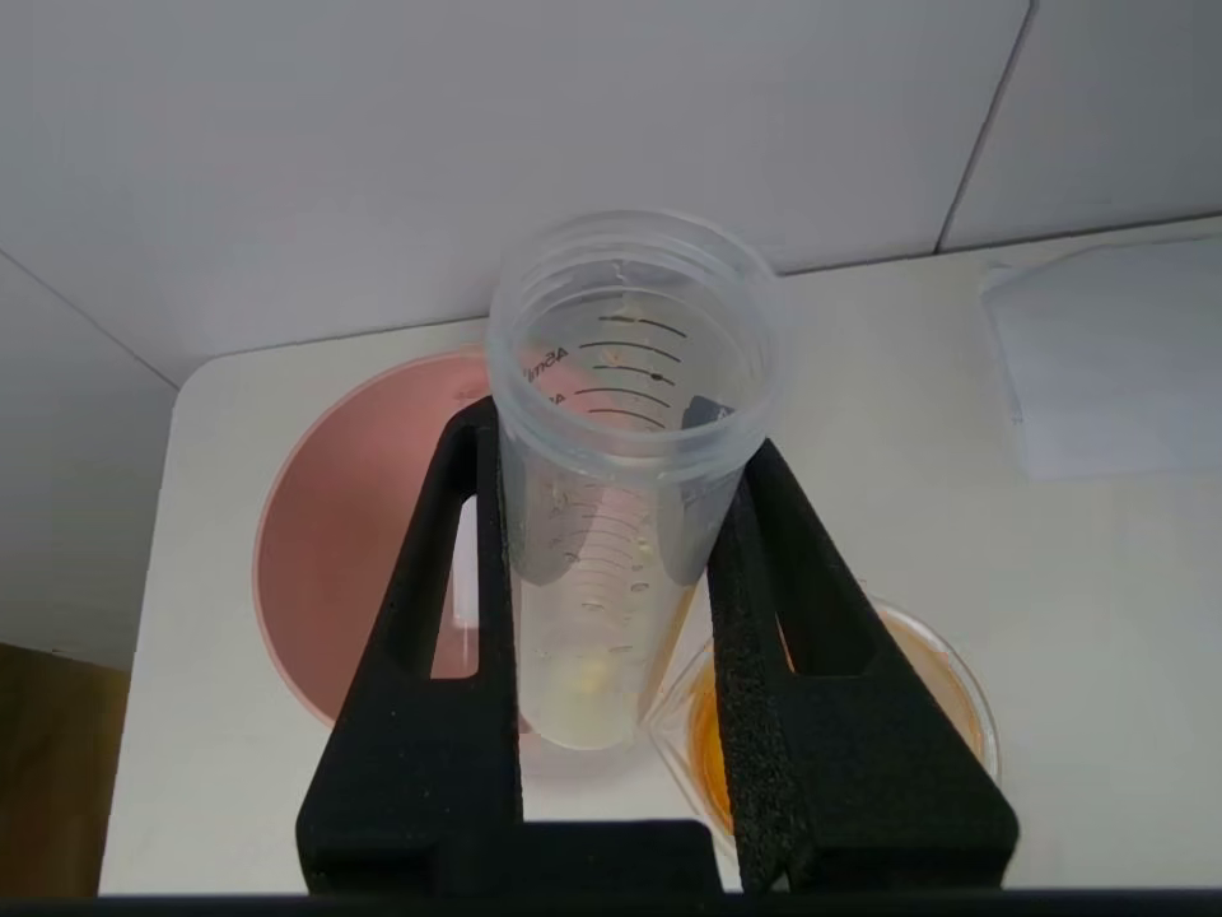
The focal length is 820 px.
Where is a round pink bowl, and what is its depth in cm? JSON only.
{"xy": [345, 488], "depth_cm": 34.0}
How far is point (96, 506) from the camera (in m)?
0.58
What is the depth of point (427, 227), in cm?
35.2
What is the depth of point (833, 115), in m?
0.30
